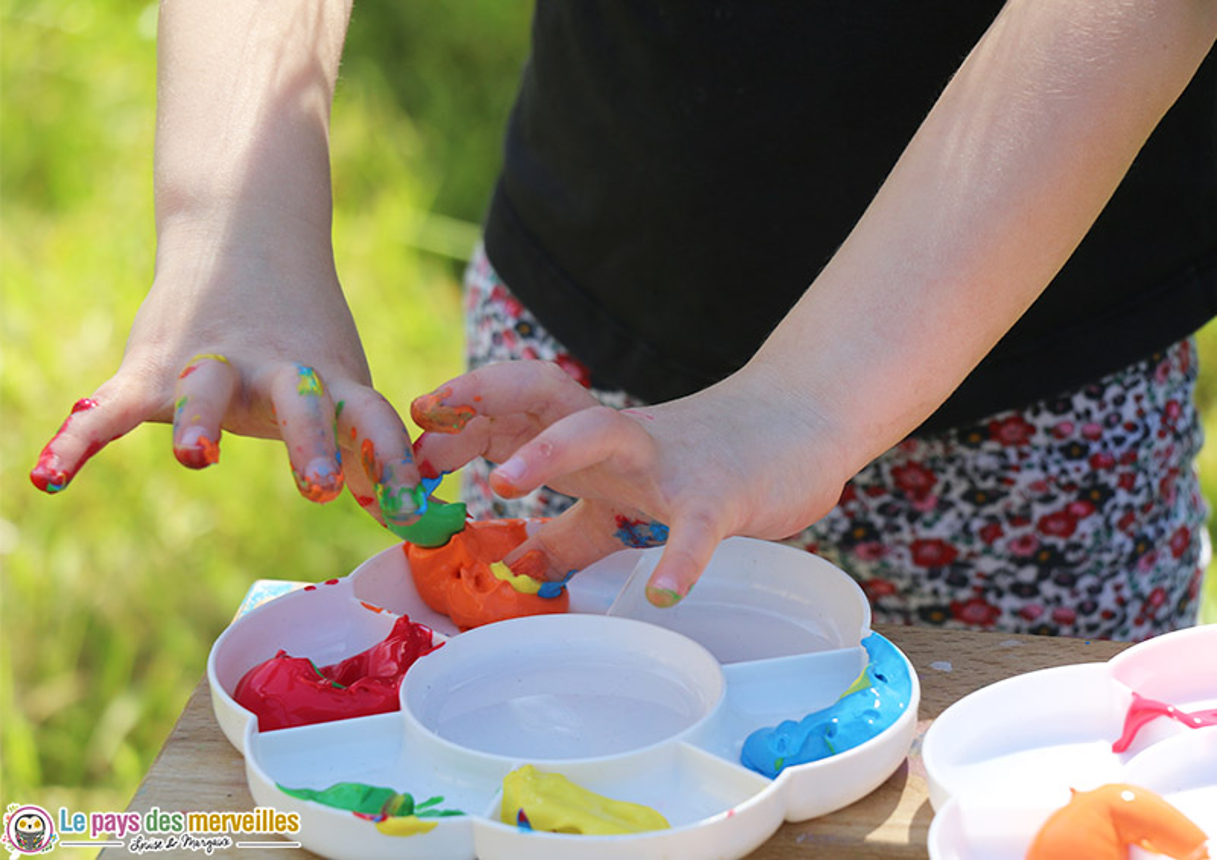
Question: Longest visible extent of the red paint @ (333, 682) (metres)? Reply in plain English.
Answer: It measures roughly 0.051 meters.

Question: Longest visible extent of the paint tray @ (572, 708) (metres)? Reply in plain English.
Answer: It measures roughly 0.175 meters.

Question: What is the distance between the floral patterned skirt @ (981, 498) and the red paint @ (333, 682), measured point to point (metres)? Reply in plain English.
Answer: 0.235 meters or so.

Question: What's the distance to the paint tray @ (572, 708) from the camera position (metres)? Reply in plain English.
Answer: The depth is 0.491 meters.

